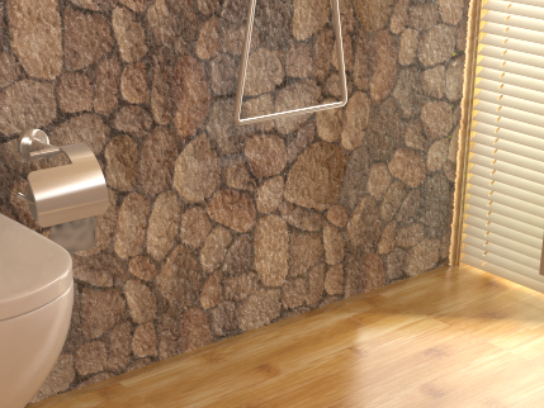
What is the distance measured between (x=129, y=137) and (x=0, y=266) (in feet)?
2.07

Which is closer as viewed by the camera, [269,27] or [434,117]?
[269,27]

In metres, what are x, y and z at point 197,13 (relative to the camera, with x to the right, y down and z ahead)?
(-0.16, -0.40, 2.45)

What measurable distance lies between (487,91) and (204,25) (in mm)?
961

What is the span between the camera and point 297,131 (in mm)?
2723

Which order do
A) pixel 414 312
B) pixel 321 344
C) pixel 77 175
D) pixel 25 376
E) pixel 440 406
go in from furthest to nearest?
pixel 414 312, pixel 321 344, pixel 440 406, pixel 77 175, pixel 25 376

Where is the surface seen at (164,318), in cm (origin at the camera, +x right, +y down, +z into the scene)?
(-25, 27, 260)

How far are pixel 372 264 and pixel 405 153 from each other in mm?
307

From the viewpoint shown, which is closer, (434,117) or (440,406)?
(440,406)

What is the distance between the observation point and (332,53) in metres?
2.73

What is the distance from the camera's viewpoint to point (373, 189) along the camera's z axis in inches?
116

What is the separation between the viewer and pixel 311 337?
110 inches

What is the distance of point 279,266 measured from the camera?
2.80m

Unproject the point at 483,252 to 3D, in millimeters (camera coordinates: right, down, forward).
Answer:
(607, 139, 3196)

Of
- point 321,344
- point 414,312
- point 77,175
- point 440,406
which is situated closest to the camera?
point 77,175

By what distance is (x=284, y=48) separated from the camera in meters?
2.63

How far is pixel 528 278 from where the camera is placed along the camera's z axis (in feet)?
10.1

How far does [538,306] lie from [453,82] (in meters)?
0.64

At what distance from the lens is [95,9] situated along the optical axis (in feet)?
7.52

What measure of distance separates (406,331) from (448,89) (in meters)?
0.67

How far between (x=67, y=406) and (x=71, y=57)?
2.46 ft

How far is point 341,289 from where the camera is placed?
2968 mm

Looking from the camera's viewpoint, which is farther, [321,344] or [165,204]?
[321,344]
